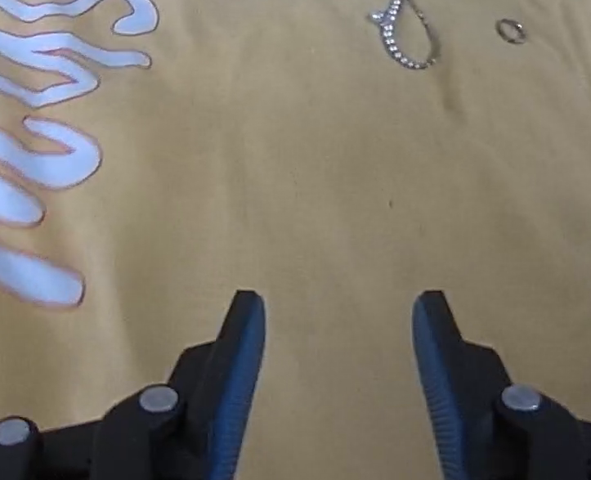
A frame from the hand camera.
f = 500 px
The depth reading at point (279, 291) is eight inches.
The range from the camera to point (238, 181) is eight inches.
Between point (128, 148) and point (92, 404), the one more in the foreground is point (92, 404).
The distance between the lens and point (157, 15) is ten inches.
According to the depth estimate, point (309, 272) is eight inches from the camera.
